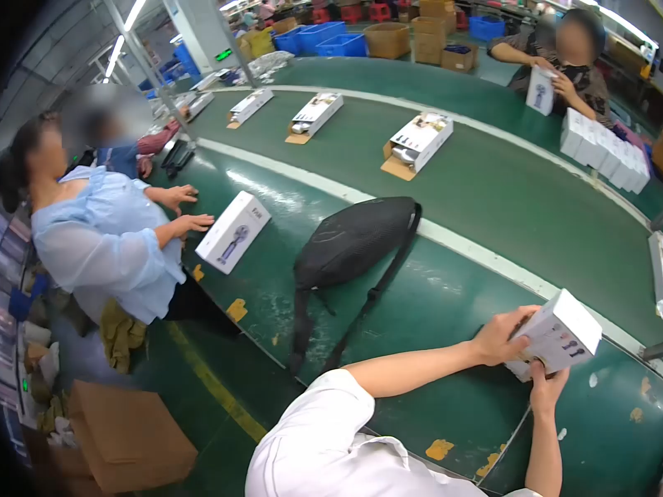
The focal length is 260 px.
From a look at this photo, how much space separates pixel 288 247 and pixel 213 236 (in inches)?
7.58

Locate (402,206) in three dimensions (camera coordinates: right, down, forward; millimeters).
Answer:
(148, -89, 520)

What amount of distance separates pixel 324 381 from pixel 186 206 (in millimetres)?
788

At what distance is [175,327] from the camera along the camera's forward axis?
1148 millimetres

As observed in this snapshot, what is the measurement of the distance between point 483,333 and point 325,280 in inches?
12.75

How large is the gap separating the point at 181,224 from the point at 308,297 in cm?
44.8

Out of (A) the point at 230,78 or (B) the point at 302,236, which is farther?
(A) the point at 230,78

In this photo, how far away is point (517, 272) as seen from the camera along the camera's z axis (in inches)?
17.25

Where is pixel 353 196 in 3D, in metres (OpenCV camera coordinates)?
(0.055, -0.134, 0.641)

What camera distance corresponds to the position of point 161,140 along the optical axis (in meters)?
1.076

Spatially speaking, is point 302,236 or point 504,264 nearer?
point 504,264

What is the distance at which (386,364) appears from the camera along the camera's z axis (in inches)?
14.45

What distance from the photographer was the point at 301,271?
1.671 feet

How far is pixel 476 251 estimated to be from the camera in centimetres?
48.2

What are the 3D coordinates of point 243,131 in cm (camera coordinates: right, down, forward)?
(-38.9, -50.2, 98.0)

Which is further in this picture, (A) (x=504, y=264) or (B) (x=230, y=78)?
(B) (x=230, y=78)

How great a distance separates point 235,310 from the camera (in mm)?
578

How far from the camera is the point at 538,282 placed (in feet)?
1.377

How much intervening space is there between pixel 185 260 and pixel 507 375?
0.908 m

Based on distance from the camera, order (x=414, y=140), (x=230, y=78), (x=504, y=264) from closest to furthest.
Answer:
(x=504, y=264) < (x=414, y=140) < (x=230, y=78)

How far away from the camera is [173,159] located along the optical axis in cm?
105.0

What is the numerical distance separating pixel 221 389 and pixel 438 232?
4.241 ft

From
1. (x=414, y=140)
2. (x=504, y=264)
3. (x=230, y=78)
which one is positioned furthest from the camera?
(x=230, y=78)
